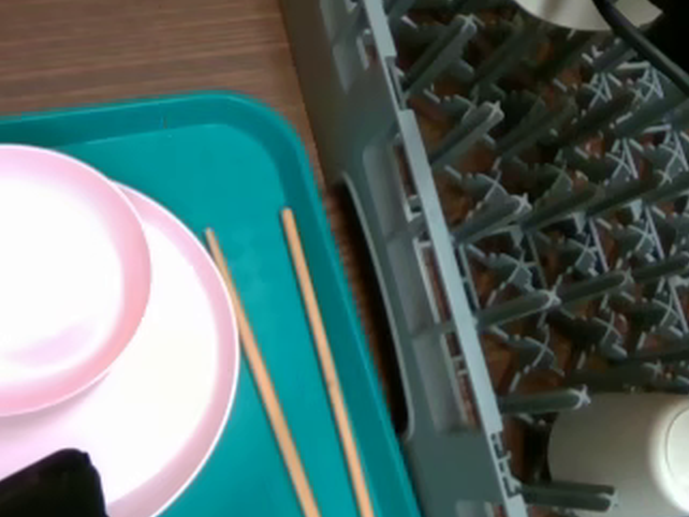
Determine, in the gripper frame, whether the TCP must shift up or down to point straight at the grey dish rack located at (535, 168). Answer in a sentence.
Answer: In the tool frame, pointing straight at the grey dish rack located at (535, 168) requires the gripper to move down.
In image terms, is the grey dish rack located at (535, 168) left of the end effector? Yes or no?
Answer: no
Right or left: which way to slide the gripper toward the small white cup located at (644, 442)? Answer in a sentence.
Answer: To reach the small white cup located at (644, 442), the hand has to go right.
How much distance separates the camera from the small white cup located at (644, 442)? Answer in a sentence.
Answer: Looking through the camera, the small white cup located at (644, 442) is about 34.1 centimetres away.
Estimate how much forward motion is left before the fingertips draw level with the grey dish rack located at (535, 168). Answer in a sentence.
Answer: In the gripper's forward direction, the gap from the tips to the grey dish rack located at (535, 168) measures 37.3 centimetres.
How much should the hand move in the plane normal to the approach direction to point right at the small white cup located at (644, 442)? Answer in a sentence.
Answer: In the tool frame, pointing the fingers straight at the small white cup located at (644, 442) calls for a shift of 10.3 centimetres right and 16.6 centimetres down.
